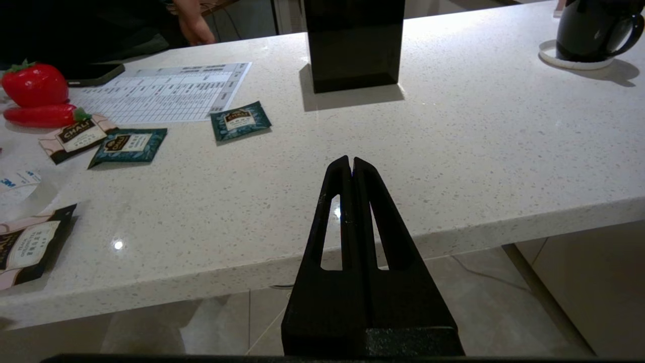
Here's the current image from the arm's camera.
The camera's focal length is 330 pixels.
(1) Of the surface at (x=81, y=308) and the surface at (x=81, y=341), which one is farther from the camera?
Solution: The surface at (x=81, y=341)
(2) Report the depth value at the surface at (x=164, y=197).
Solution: Approx. 0.363 metres
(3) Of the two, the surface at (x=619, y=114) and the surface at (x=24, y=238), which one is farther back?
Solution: The surface at (x=619, y=114)
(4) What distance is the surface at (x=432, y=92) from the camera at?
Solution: Approx. 0.490 metres
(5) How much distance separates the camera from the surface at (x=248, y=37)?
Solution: Approx. 1.798 metres
